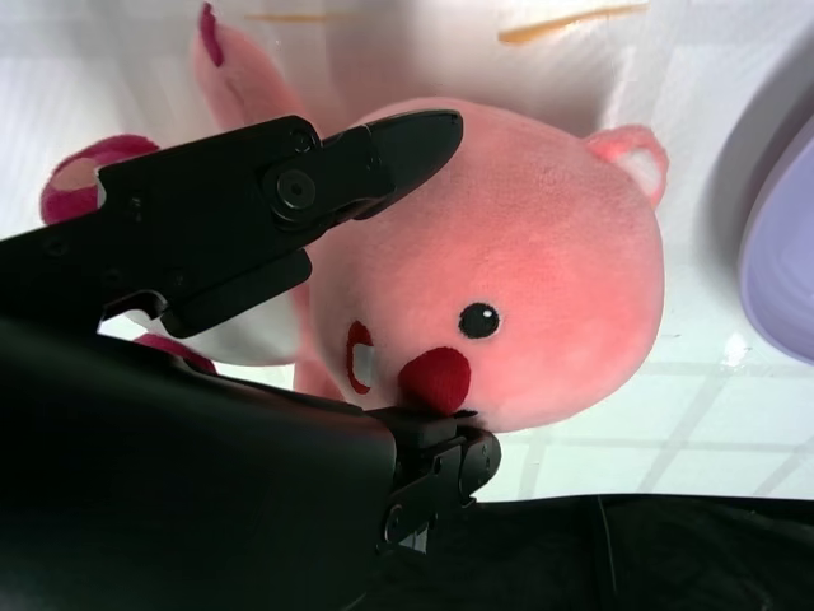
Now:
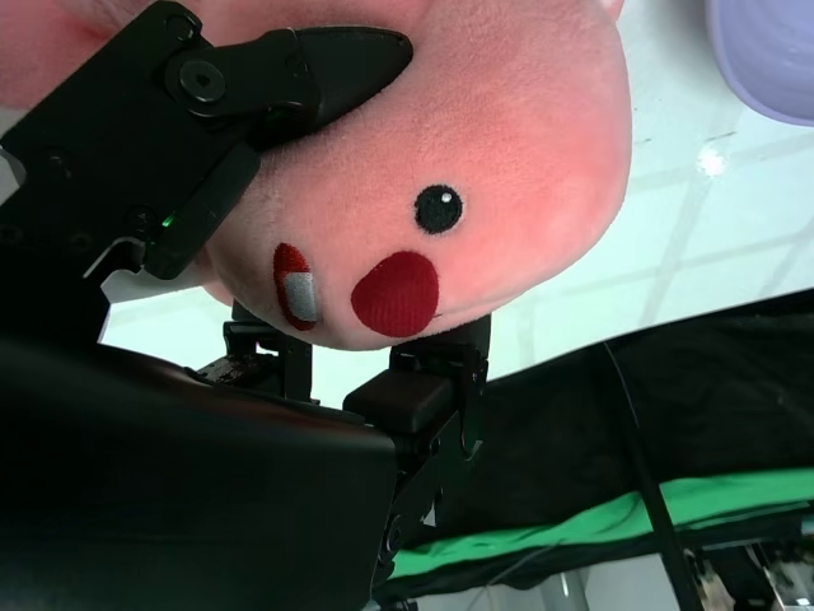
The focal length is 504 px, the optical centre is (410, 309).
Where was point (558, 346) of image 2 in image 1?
[558, 489]
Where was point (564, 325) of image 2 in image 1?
[568, 470]
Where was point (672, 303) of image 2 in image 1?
[671, 477]
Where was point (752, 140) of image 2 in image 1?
[764, 358]
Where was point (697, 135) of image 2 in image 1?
[719, 342]
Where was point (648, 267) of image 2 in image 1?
[656, 439]
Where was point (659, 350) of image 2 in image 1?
[650, 519]
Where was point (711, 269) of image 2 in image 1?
[713, 456]
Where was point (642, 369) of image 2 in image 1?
[630, 534]
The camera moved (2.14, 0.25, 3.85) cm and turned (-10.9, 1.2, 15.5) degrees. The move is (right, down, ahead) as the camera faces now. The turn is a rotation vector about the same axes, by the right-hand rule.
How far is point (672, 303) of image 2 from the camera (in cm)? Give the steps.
In image 1: (671, 477)
Lens distortion: small
With the camera's turn undone = (671, 477) rotated by (10.9, -1.2, -15.5) degrees = (671, 305)
Parallax in y = 305 - 303 = 2 px, too small to triangulate
Depth by eye ~ 36.2 cm
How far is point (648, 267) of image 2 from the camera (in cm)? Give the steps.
In image 1: (656, 439)
Lens distortion: small
With the camera's turn undone = (656, 439) rotated by (10.9, -1.2, -15.5) degrees = (651, 274)
Parallax in y = 274 - 267 = 7 px, too small to triangulate
Depth by eye ~ 31.5 cm
